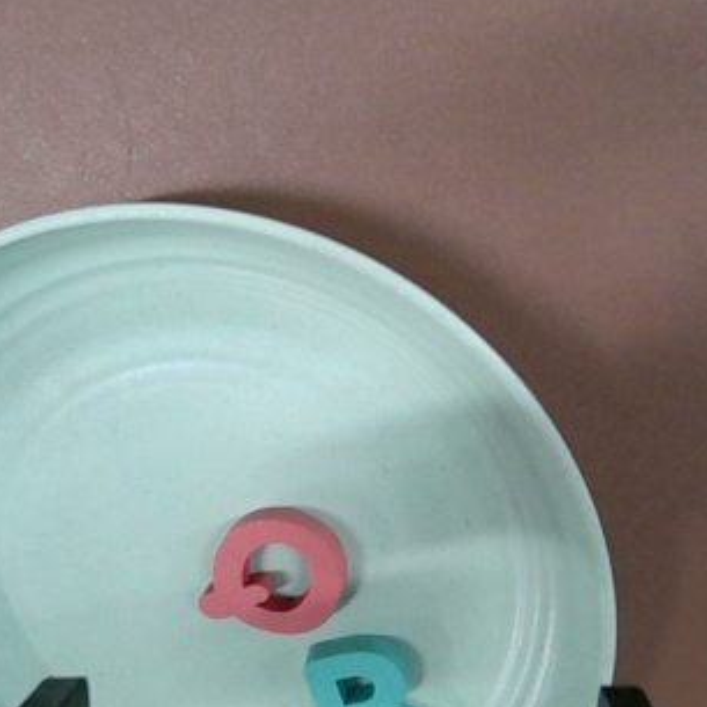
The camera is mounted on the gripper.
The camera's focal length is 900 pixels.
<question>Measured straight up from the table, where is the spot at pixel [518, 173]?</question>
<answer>0.0 cm.</answer>
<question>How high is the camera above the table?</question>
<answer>20.9 cm.</answer>
